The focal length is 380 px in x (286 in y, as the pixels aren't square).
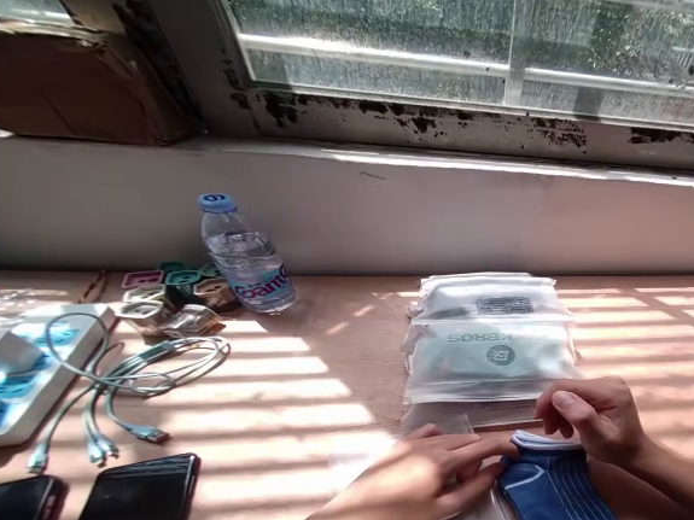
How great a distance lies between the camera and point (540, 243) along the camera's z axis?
0.551 metres

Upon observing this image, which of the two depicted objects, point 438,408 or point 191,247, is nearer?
point 438,408

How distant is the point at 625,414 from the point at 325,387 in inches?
13.16

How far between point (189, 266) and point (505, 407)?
52.0 centimetres

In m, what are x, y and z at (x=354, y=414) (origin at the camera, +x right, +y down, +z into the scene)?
(0.000, 0.217, 0.410)

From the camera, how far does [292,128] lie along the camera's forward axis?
0.634 metres

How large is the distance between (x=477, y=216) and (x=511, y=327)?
0.818 feet

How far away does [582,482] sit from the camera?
0.244m

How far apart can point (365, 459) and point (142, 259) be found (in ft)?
1.663

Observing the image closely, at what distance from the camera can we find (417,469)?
271mm

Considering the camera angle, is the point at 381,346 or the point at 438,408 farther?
the point at 381,346

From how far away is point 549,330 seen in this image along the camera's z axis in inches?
14.82

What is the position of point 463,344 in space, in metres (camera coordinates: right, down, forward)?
(0.113, 0.113, 0.385)

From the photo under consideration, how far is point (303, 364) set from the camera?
501mm

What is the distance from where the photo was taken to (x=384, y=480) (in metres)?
0.279

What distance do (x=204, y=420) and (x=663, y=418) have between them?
0.500 meters

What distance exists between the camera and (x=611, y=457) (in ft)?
0.682

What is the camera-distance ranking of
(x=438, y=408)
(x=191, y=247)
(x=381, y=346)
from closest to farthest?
(x=438, y=408)
(x=381, y=346)
(x=191, y=247)

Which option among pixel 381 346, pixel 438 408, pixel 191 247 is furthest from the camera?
pixel 191 247

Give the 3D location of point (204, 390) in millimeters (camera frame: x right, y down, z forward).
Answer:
(-152, 195, 493)

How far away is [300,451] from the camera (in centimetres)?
38.3

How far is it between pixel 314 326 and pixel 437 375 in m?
0.237
